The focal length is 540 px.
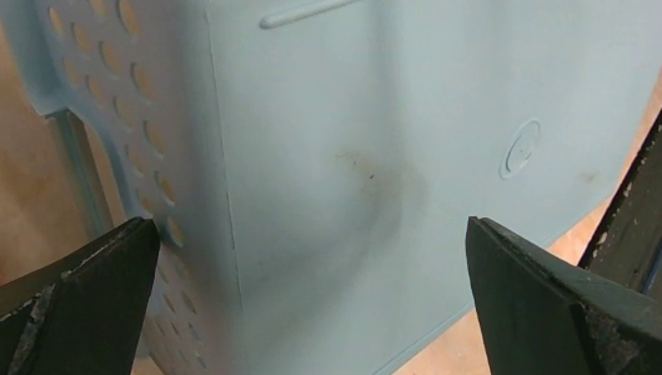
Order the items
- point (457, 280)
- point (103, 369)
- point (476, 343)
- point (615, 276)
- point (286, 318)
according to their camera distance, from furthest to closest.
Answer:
point (615, 276), point (476, 343), point (457, 280), point (286, 318), point (103, 369)

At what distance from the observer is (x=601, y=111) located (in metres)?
0.250

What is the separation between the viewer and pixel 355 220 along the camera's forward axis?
0.529 ft

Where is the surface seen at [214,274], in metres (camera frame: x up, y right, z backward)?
(-0.022, -0.031, -0.140)

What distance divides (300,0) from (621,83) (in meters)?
0.196

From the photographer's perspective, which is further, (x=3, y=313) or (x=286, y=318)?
(x=286, y=318)

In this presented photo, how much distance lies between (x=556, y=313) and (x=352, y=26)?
0.245 ft

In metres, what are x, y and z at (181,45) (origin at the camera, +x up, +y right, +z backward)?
(0.028, -0.029, -0.103)

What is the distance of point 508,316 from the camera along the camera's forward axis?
12.0 centimetres

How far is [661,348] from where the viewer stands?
0.227 feet

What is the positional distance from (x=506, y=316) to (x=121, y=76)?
10.5cm

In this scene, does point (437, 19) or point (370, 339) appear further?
point (370, 339)

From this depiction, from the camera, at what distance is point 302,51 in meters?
0.119

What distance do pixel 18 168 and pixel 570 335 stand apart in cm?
23.4

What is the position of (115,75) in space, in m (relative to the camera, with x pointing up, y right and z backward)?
(0.028, -0.053, -0.130)

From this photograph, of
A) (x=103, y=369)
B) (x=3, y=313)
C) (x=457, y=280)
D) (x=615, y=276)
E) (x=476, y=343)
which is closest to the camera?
(x=3, y=313)

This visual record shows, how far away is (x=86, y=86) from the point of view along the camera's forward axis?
14.5 cm

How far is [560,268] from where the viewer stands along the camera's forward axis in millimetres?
106

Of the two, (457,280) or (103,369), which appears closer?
(103,369)

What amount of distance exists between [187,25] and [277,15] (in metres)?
0.019

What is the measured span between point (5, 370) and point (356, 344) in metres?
0.135

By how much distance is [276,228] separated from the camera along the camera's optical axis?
0.141 m

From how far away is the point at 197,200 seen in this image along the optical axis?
12.7 centimetres
